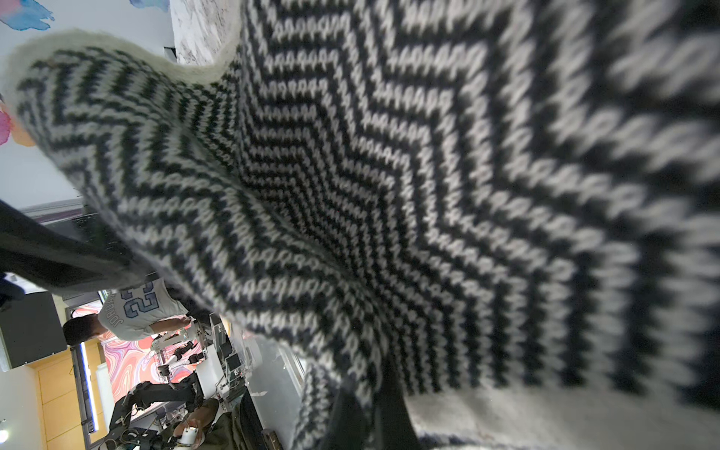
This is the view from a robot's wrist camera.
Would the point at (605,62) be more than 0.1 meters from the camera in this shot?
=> no
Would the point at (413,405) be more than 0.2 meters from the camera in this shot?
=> no
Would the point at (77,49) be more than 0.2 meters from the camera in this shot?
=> no
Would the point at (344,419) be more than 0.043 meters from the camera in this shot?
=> yes
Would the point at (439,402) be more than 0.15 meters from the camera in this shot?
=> no
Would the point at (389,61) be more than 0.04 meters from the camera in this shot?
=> yes
